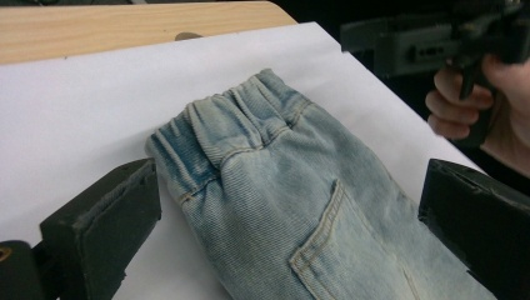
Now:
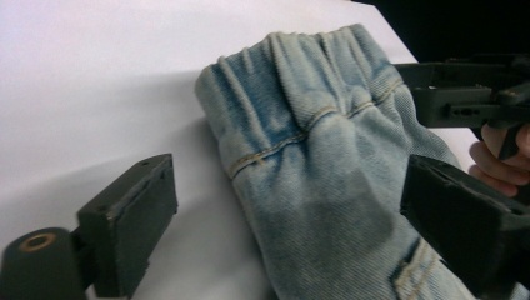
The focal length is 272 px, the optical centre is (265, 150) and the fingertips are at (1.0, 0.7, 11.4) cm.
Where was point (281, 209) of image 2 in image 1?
[208, 227]
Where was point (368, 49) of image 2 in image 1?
[273, 88]
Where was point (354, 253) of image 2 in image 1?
[259, 247]
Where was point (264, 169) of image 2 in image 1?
[194, 202]
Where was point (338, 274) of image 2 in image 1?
[252, 263]
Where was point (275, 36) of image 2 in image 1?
[191, 105]
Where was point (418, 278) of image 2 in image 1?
[308, 256]
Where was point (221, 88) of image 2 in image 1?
[159, 151]
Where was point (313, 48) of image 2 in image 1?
[225, 103]
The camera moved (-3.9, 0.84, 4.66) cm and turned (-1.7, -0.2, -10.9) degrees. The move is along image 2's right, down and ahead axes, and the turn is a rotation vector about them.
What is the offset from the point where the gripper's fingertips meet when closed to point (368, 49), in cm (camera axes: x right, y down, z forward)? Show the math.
Same point in image 1: (273, 88)
Lens distortion: small
With the camera's turn undone = (273, 88) rotated by (1.7, 0.2, 10.9) degrees = (286, 82)
Parallax in x = 286 - 368 = -82 px
Pixels from centre = 286 - 265 = 21 px
Depth = (focal length × move right - pixels from centre × move ahead) / parallax = (272 × (-3.9) - 21 × 4.66) / (-82) = (-1060.8 - 97.86) / (-82) = -1158.66 / (-82) = 14.1 cm
Right of the camera = (x - centre x) × depth / focal length = (368 - 265) × 14.1 / 272 = 5.3 cm
Down from the camera = (y - centre y) × depth / focal length = (49 - 150) × 14.1 / 272 = -5.2 cm
Offset = (right, down, depth) - fingertips = (5.3, -5.2, 14.1) - (1.0, 0.7, 11.4) = (4.3, -5.9, 2.7) cm
Would the fingertips close on that exact spot? no
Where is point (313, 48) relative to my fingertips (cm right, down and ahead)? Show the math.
Same point in image 1: (225, 103)
Lens distortion: small
With the camera's turn undone = (225, 103) rotated by (1.7, 0.2, 10.9) degrees = (236, 88)
Parallax in x = 236 - 313 = -77 px
Pixels from centre = 236 - 265 = -29 px
Depth = (focal length × move right - pixels from centre × move ahead) / parallax = (272 × (-3.9) - (-29) × 4.66) / (-77) = (-1060.8 - (-135.14)) / (-77) = -925.66 / (-77) = 12.0 cm
Right of the camera = (x - centre x) × depth / focal length = (313 - 265) × 12.0 / 272 = 2.1 cm
Down from the camera = (y - centre y) × depth / focal length = (48 - 150) × 12.0 / 272 = -4.5 cm
Offset = (right, down, depth) - fingertips = (2.1, -4.5, 12.0) - (1.0, 0.7, 11.4) = (1.1, -5.2, 0.6) cm
Would the fingertips close on that exact spot? no
